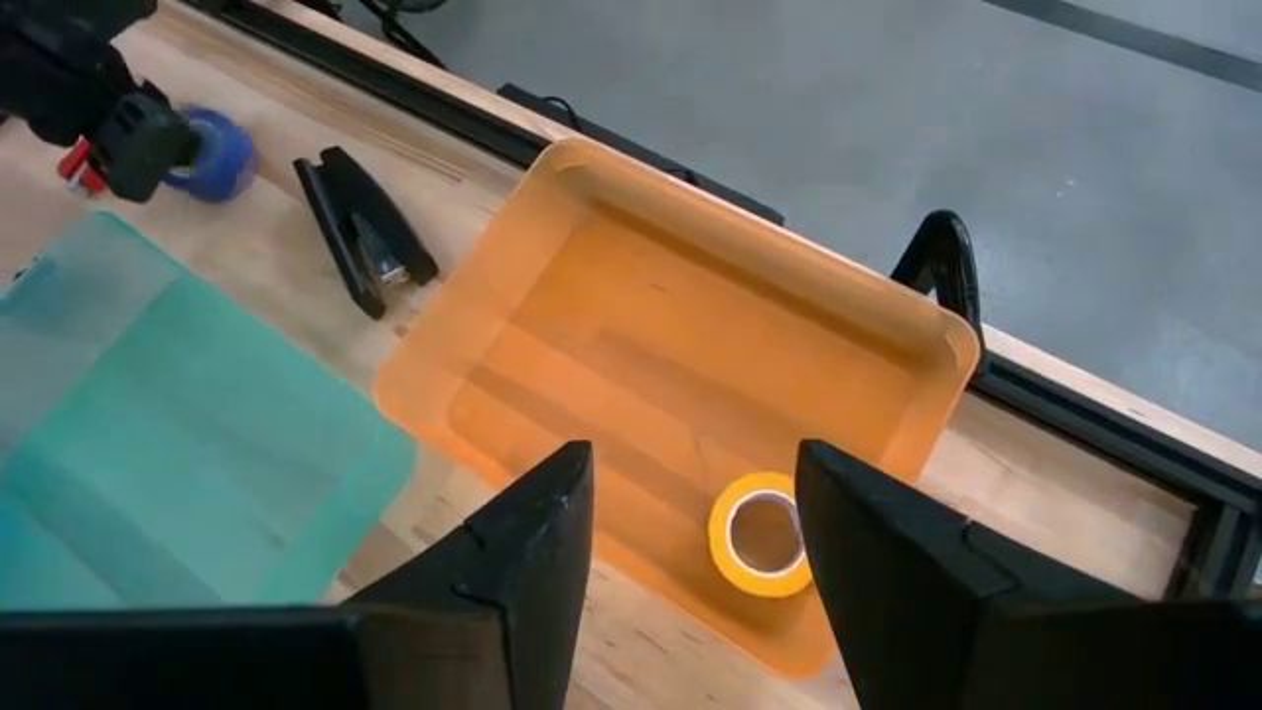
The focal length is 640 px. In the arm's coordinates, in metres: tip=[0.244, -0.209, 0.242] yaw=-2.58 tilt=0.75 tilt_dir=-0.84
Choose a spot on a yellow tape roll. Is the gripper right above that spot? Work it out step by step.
Yellow tape roll: pixel (762, 533)
Where the gripper would land: (731, 561)
Offset right in the image ≈ 0.017 m
Offset up in the image ≈ 0.016 m
Image right, in the arm's axes = (cos(yaw), sin(yaw)) = (cos(-2.58), sin(-2.58)) = (-0.846, -0.533)
Image up, in the arm's axes = (-sin(yaw), cos(yaw)) = (0.533, -0.846)
Move = offset right × image right + offset up × image up = 0.017 × (-0.846, -0.533) + 0.016 × (0.533, -0.846) = (-0.006, -0.023) m
Goal = tip + move = (0.244, -0.209) + (-0.006, -0.023) = (0.238, -0.232) m
Length of the move = √((-0.006)² + (-0.023)²) = 0.024 m
Lined up (within 0.02 m)? 0.024 ≥ 0.02, so no
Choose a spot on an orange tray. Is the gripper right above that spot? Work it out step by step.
Orange tray: pixel (866, 338)
Where the gripper would land: (731, 561)
Offset right in the image ≈ 0.083 m
Offset up in the image ≈ 0.124 m
Image right, in the arm's axes = (cos(yaw), sin(yaw)) = (cos(-2.58), sin(-2.58)) = (-0.846, -0.533)
Image up, in the arm's axes = (-sin(yaw), cos(yaw)) = (0.533, -0.846)
Move = offset right × image right + offset up × image up = 0.083 × (-0.846, -0.533) + 0.124 × (0.533, -0.846) = (-0.004, -0.149) m
Goal = tip + move = (0.244, -0.209) + (-0.004, -0.149) = (0.240, -0.358) m
Length of the move = √((-0.004)² + (-0.149)²) = 0.149 m
Lined up (within 0.02 m)? 0.149 ≥ 0.02, so no
